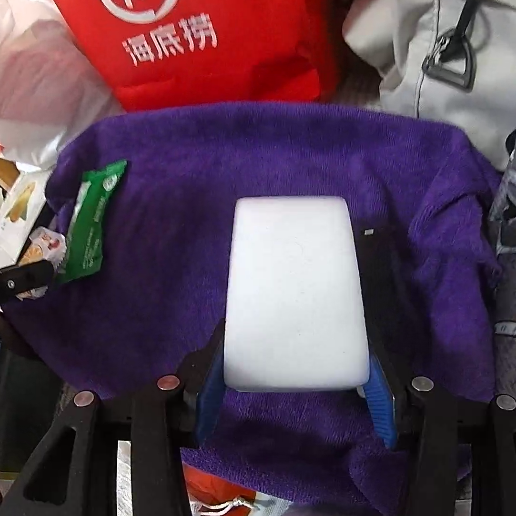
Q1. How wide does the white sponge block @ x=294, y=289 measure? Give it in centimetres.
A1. 5

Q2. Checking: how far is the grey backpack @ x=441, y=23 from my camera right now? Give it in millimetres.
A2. 119

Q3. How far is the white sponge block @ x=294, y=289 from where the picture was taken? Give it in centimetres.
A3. 11

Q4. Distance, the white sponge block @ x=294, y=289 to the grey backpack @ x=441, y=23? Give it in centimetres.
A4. 17

